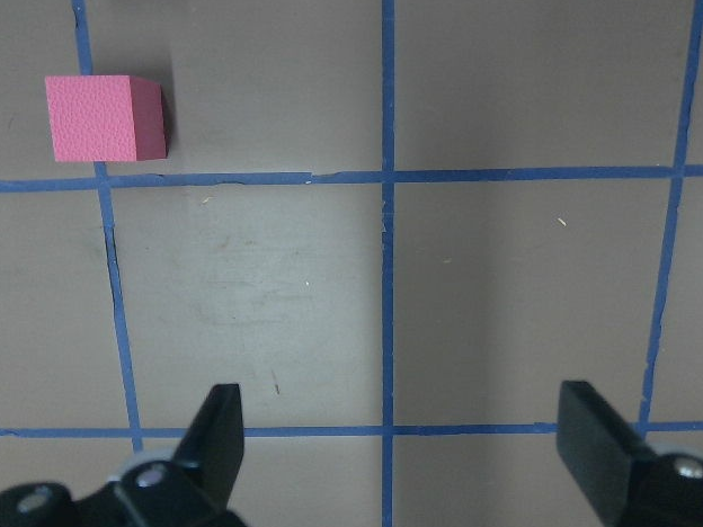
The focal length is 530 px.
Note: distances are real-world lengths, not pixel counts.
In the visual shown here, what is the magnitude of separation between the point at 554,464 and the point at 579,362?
108 mm

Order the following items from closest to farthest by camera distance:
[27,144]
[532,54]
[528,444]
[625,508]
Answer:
[625,508] → [532,54] → [27,144] → [528,444]

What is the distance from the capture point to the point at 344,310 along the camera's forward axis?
469 millimetres

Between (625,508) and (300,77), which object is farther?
(300,77)

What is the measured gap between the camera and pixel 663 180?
1.418 ft

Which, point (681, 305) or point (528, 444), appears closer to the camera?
point (681, 305)

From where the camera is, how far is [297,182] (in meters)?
0.441

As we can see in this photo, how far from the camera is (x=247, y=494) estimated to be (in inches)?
20.48

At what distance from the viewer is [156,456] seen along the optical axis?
501mm

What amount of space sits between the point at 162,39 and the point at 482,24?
250mm

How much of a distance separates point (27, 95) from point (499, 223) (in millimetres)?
401

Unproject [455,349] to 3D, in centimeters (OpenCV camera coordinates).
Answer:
(9.4, 7.8, 47.6)

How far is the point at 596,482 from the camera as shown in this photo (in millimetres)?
119

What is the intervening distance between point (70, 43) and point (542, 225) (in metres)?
0.410

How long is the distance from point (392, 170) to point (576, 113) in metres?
0.154

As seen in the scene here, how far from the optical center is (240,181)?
44.2 centimetres

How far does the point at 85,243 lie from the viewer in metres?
0.460

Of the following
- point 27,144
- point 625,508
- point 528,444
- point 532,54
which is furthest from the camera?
point 528,444

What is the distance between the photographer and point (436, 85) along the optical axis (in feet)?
1.372

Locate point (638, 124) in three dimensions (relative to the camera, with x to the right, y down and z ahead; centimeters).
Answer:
(23.2, -11.3, 42.1)

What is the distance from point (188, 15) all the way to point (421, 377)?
361mm

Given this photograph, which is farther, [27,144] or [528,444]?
[528,444]

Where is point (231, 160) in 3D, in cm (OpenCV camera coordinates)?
(-9.9, -8.5, 43.8)
